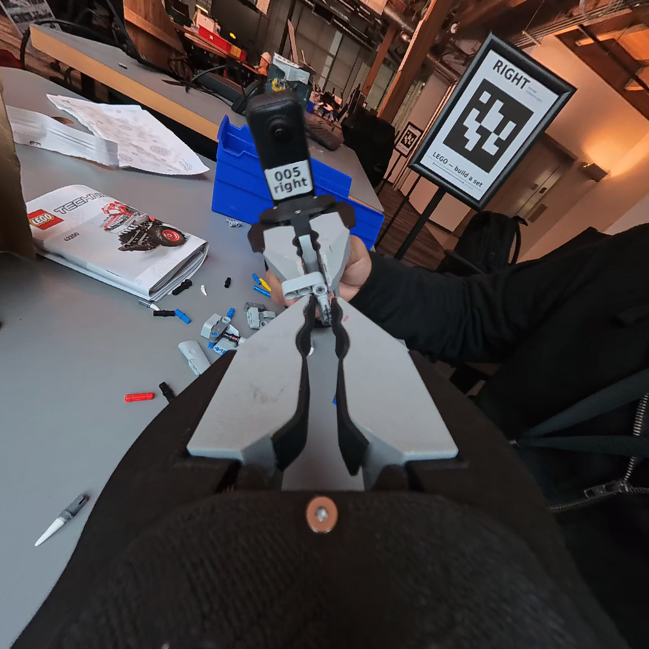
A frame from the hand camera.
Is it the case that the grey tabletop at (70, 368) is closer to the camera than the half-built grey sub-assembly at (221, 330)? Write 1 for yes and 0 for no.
1
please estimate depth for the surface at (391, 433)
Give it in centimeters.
Around 7 cm.
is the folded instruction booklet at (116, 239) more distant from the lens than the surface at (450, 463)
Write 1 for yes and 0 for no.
1
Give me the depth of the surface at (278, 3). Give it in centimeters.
Around 480 cm.
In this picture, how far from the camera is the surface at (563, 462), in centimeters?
Around 25 cm.
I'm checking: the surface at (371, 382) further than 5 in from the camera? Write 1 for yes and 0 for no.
0
